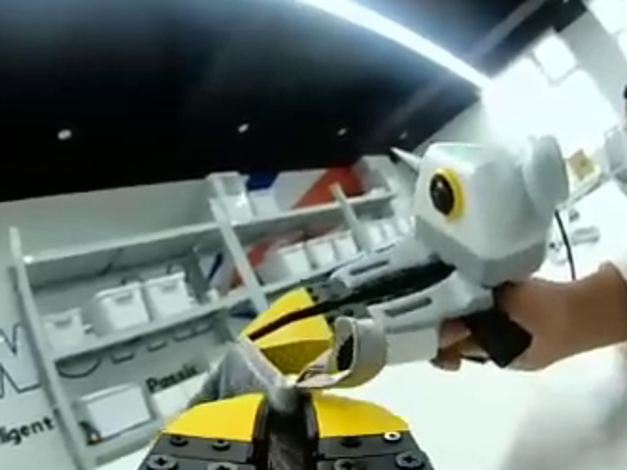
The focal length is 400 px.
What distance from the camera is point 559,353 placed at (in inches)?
8.64

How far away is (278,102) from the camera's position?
3.538 m

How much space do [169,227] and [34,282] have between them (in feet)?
4.650

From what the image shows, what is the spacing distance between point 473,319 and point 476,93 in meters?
6.147

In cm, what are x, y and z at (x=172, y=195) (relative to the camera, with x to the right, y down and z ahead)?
(-131.5, -36.8, 357.8)

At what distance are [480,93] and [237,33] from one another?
4.243 m

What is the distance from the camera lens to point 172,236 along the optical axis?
2.644 m

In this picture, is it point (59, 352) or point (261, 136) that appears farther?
point (261, 136)

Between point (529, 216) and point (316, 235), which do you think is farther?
point (316, 235)

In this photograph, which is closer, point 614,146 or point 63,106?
point 63,106

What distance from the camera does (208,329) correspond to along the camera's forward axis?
10.320 ft

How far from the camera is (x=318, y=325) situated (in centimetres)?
19.6

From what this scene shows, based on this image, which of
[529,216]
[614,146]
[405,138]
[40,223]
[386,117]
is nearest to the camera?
[529,216]

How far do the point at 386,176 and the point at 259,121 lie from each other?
2.382 m

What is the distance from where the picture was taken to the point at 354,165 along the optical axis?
18.687 feet

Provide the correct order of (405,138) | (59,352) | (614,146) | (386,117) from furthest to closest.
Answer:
(405,138) > (386,117) > (614,146) > (59,352)

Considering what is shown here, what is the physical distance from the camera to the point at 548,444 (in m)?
0.208

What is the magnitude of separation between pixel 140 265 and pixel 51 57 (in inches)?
65.70

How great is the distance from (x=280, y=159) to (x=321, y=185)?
2.789 feet

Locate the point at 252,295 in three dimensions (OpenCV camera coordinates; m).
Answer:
(-0.422, 0.421, 2.736)

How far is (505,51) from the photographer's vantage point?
4754mm

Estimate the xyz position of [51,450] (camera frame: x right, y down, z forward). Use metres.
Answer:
(-1.614, 1.408, 1.870)

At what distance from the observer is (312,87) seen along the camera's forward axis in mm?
3598
